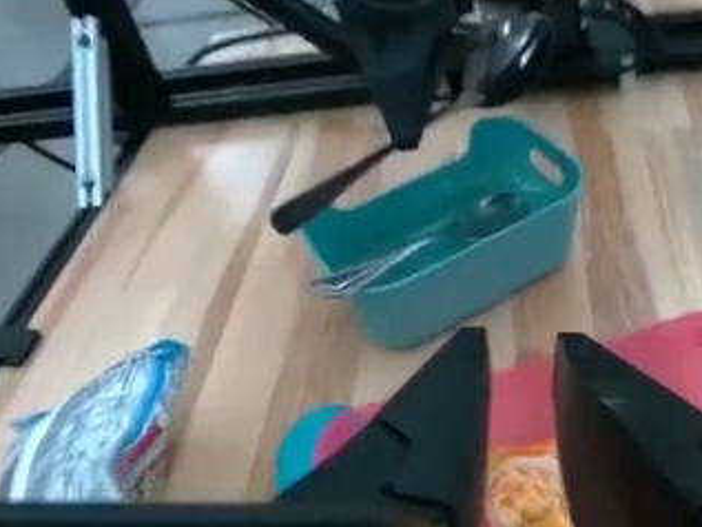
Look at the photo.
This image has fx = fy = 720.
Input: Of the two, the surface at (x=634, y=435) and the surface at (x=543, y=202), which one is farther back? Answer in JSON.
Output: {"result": "surface at (x=543, y=202)"}
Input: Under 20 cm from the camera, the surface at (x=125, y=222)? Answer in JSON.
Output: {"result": false}
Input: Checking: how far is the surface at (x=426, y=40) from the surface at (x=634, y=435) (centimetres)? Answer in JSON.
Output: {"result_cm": 31.7}
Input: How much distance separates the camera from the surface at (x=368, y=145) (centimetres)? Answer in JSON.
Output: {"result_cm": 57.1}
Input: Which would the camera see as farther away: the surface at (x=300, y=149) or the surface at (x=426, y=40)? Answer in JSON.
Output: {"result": "surface at (x=300, y=149)"}
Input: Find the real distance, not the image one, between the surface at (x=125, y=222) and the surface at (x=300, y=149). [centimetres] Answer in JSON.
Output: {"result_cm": 14.2}
